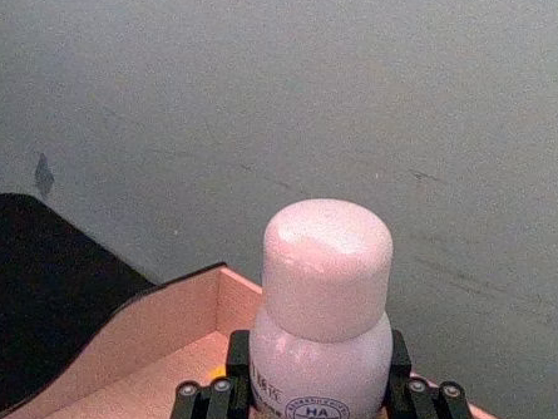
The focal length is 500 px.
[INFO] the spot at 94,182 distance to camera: 66.1 centimetres
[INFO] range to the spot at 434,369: 35.9 centimetres
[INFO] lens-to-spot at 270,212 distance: 44.2 centimetres
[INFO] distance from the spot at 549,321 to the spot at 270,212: 23.5 centimetres
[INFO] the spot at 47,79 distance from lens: 69.5 centimetres
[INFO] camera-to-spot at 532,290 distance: 29.8 centimetres
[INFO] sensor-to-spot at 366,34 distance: 33.4 centimetres
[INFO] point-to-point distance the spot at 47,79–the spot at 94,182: 17.1 centimetres
